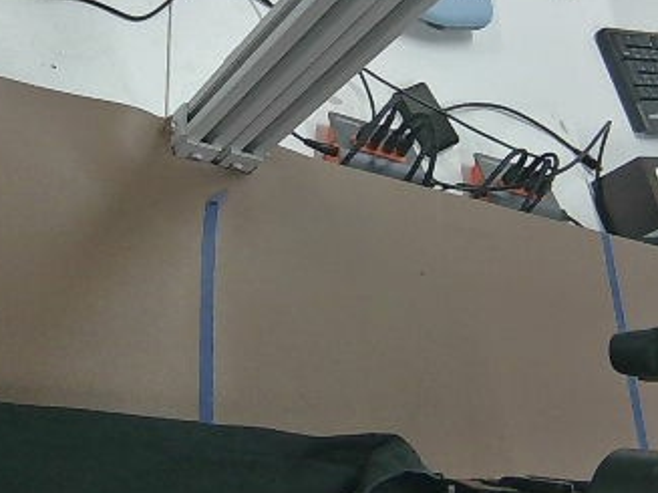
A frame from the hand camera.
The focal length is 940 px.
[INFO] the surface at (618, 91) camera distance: 45.6 inches.
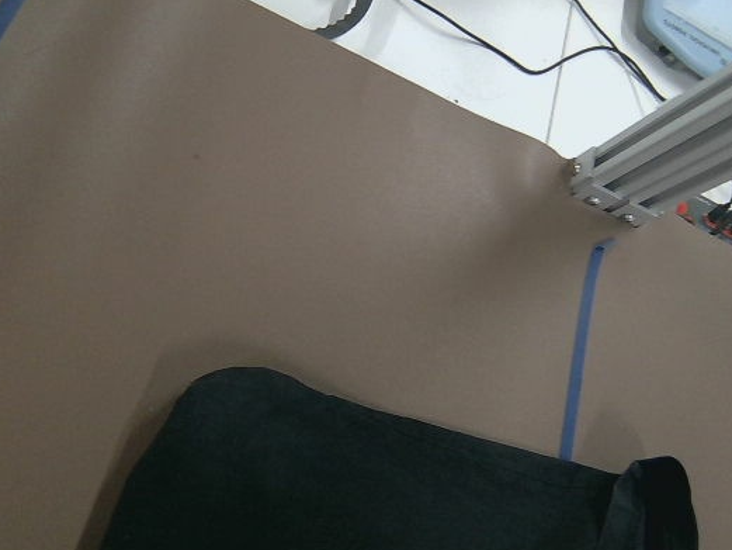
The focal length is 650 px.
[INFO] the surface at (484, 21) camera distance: 25.3 inches.
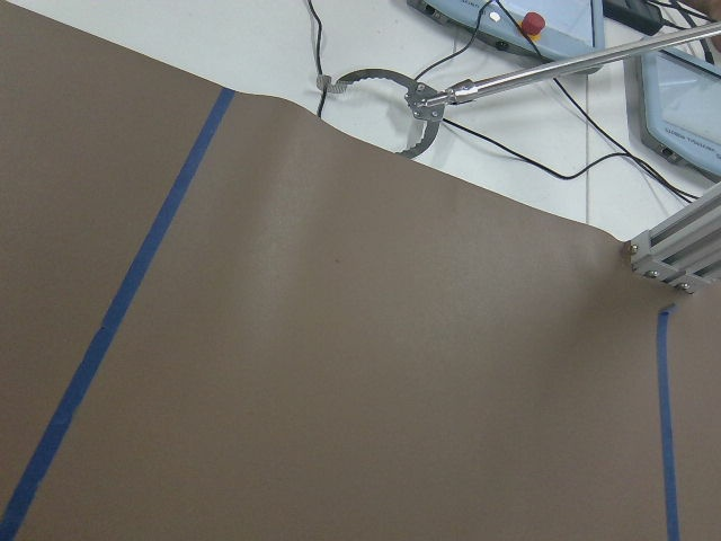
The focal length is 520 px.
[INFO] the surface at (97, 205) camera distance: 13.4 inches.
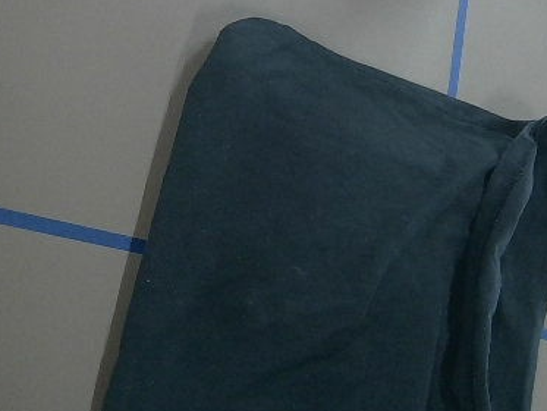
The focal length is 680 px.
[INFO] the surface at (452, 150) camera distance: 22.7 inches.
